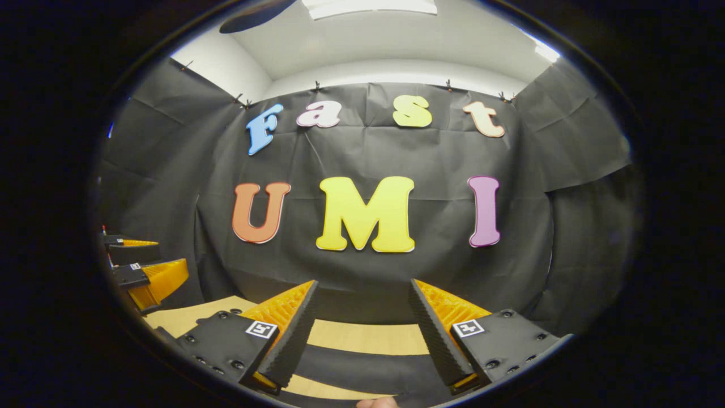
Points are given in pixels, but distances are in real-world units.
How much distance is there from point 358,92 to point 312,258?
982mm

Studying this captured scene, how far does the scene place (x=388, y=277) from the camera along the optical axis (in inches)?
26.12

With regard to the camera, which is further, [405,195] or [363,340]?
[405,195]

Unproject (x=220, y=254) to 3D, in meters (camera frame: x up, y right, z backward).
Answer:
(-0.287, -0.788, -0.756)

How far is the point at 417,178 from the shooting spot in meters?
0.744

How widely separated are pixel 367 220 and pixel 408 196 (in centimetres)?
19.6

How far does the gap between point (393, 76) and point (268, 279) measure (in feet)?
7.157

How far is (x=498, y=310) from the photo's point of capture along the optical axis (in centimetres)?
53.9

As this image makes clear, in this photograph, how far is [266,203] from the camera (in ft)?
2.575

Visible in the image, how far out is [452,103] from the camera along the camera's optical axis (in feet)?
2.706

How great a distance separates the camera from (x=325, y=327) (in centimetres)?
58.1

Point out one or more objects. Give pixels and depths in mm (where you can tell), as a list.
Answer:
- dark band [362, 371]
- table [368, 337]: 510 mm

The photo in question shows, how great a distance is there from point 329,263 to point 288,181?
457mm

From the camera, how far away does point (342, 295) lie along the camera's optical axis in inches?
26.63

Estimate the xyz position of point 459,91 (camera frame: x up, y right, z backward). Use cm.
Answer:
(84.9, 61.8, -83.0)

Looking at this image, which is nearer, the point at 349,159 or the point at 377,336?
the point at 377,336

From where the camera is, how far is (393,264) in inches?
26.49

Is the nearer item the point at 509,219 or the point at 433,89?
the point at 509,219
